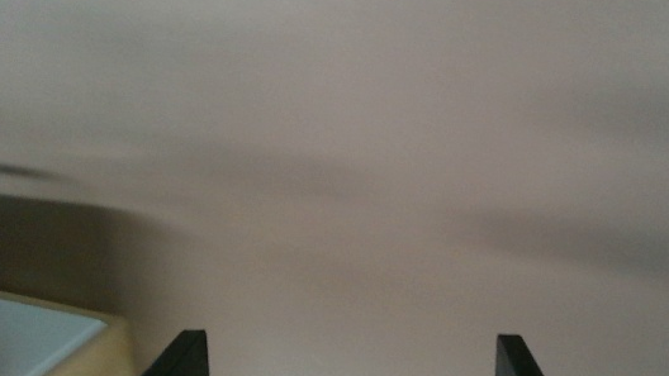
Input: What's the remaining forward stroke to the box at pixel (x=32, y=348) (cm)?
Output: 25.2
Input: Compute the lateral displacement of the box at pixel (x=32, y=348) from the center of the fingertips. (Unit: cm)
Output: left 30.0
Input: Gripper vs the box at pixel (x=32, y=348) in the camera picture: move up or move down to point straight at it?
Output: down
